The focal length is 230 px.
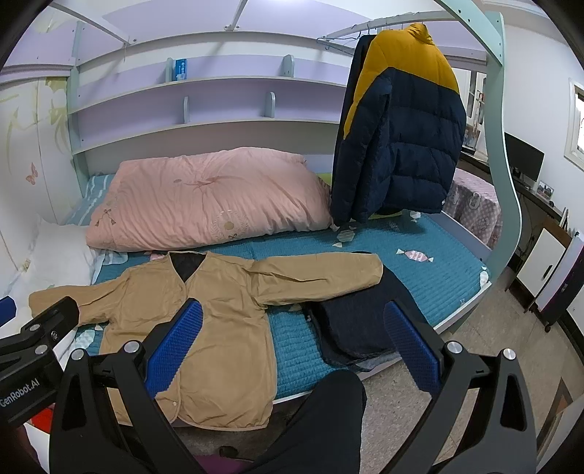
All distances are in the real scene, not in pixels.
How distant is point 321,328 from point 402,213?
35.06 inches

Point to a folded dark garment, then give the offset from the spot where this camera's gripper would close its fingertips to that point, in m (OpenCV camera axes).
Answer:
[350,328], offset (0.137, 0.172, 0.361)

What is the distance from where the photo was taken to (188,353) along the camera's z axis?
16.90 inches

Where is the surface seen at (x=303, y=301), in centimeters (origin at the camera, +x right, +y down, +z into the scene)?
(2.7, 15.5, 55.7)

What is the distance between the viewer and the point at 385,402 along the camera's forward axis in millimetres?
710

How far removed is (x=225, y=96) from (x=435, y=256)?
129.2 cm

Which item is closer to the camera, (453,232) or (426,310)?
(426,310)

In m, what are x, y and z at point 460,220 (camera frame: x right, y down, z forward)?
(0.869, -0.100, 0.924)

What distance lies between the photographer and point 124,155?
0.93m

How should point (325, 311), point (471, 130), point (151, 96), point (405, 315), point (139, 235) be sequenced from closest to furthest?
point (405, 315) < point (325, 311) < point (139, 235) < point (151, 96) < point (471, 130)

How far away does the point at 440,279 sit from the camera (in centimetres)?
72.0

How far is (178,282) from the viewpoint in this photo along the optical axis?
24.30 inches

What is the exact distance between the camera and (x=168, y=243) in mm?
699

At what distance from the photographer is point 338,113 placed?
49.05 inches

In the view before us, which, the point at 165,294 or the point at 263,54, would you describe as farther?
the point at 263,54

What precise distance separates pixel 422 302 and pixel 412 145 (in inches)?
21.75

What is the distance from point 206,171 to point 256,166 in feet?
0.70

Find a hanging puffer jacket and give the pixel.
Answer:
(402, 145)

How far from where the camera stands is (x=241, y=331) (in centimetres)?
50.7
